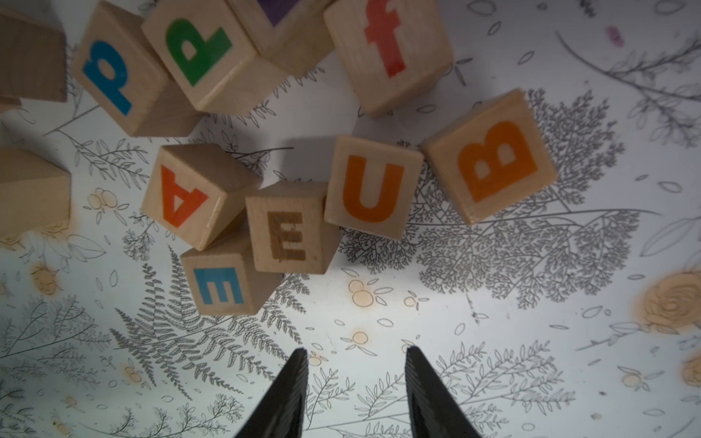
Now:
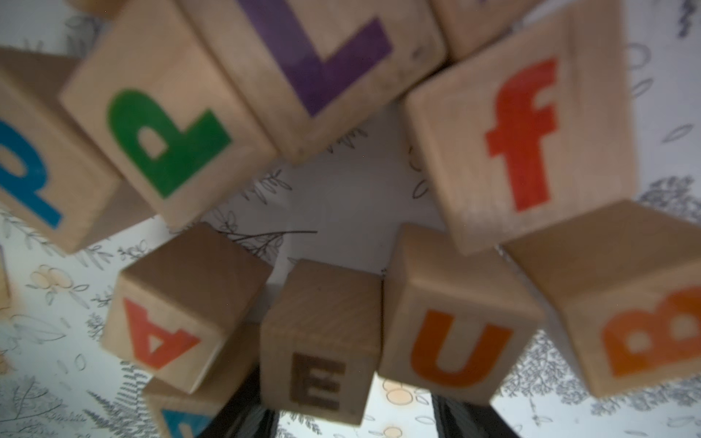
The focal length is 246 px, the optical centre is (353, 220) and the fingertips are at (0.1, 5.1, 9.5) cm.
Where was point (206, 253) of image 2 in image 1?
[215, 158]
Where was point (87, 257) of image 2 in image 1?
[130, 179]
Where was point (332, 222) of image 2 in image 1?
[303, 139]
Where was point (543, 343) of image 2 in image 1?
[467, 237]
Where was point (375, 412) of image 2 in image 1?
[344, 317]
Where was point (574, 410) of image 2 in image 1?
[504, 305]
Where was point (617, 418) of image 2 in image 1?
[539, 311]
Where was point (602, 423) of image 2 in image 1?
[529, 317]
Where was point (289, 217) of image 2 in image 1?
[274, 137]
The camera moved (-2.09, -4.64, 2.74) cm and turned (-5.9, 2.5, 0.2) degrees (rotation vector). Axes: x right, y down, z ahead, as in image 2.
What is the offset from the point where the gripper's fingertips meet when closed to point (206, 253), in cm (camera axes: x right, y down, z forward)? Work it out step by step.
Match in image 1: (215, 158)
Lens distortion: small
With the camera's turn undone = (215, 158) rotated by (5.9, -2.5, -0.2) degrees = (195, 129)
Parallax in y = 129 - 253 = -124 px
Pixels from centre = 129 - 220 = -91 px
Depth = (focal length · move down - pixels from centre · move ahead) / parallax = (246 · (-4.64) - (-91) · 2.74) / (-124) = (-1141.44 - (-249.34)) / (-124) = -892.1 / (-124) = 7.2 cm
Right of the camera = (x - centre x) · depth / focal length = (206 - 353) · 7.2 / 246 = -4.3 cm
Down from the camera = (y - centre y) · depth / focal length = (253 - 220) · 7.2 / 246 = 1.0 cm
From the fingertips = (right, down, depth) - fingertips = (-4.3, 1.0, 7.2) - (0.1, 5.1, 9.5) = (-4.4, -4.1, -2.3) cm
Between the fingers? no
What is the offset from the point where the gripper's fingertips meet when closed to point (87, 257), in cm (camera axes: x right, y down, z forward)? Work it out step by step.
Match in image 1: (130, 179)
Lens distortion: small
With the camera's turn undone = (130, 179) rotated by (5.9, -2.5, -0.2) degrees = (104, 151)
Parallax in y = 151 - 257 = -106 px
Pixels from centre = 151 - 220 = -69 px
Depth = (focal length · move down - pixels from centre · move ahead) / parallax = (246 · (-4.64) - (-69) · 2.74) / (-106) = (-1141.44 - (-189.06)) / (-106) = -952.38 / (-106) = 9.0 cm
Right of the camera = (x - centre x) · depth / focal length = (87 - 353) · 9.0 / 246 = -9.7 cm
Down from the camera = (y - centre y) · depth / focal length = (257 - 220) · 9.0 / 246 = 1.4 cm
From the fingertips = (right, down, depth) - fingertips = (-9.7, 1.4, 9.0) - (0.1, 5.1, 9.5) = (-9.8, -3.7, -0.5) cm
Between the fingers? no
